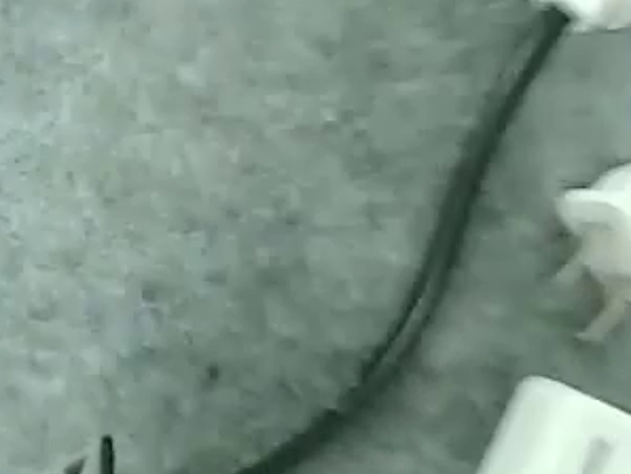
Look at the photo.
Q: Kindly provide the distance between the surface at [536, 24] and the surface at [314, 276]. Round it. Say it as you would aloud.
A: two inches
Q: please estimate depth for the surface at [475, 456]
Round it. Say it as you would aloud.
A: seven inches
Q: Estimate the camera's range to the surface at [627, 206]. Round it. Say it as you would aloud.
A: seven inches
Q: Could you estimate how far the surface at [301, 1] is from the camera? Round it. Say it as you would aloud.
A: seven inches
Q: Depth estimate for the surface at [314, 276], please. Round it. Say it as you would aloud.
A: seven inches
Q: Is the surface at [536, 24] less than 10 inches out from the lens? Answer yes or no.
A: yes
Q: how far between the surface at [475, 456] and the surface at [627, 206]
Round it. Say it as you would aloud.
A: two inches
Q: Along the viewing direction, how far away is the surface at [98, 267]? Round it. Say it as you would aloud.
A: six inches
